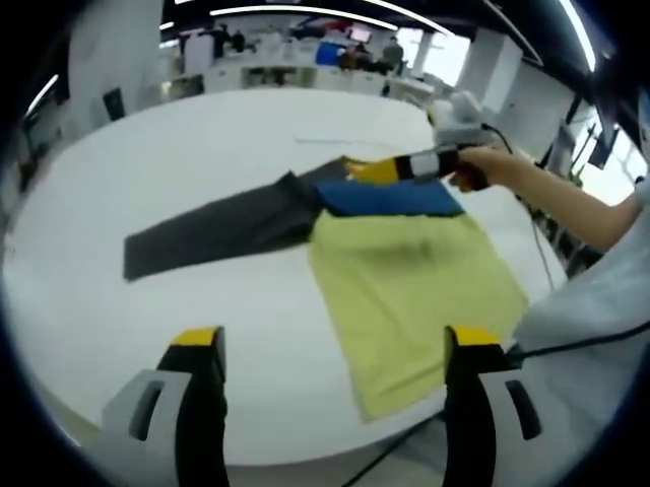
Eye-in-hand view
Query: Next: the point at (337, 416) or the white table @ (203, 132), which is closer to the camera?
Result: point at (337, 416)
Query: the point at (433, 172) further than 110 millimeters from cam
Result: Yep
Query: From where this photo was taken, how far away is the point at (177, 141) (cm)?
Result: 43.0
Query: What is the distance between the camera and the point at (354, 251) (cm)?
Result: 29.9
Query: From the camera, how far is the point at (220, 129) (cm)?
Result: 48.6
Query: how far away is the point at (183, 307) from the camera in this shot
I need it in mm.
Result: 204
